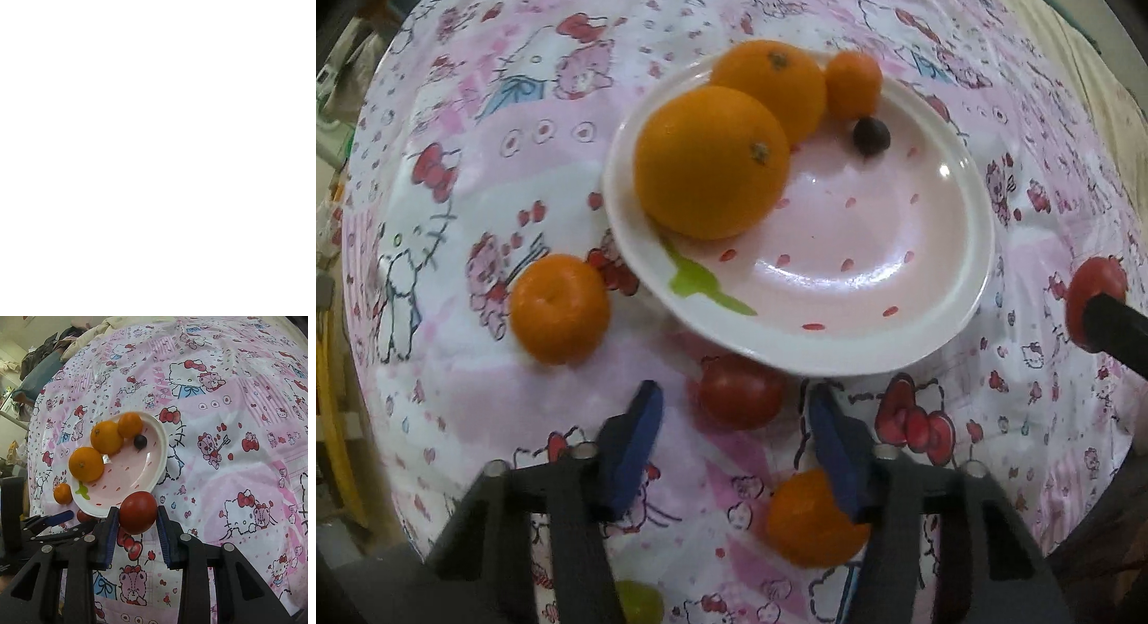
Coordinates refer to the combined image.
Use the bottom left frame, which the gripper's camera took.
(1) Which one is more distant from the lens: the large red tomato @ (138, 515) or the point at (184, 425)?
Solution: the point at (184, 425)
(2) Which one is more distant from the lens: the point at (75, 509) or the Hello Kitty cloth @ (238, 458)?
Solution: the point at (75, 509)
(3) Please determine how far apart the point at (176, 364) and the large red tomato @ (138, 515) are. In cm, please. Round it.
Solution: Close to 35 cm.
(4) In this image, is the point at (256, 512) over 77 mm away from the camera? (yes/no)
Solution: yes
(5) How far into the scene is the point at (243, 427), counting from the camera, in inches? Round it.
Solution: Maybe 7 in.
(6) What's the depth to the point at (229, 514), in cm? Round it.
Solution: Looks like 15 cm.
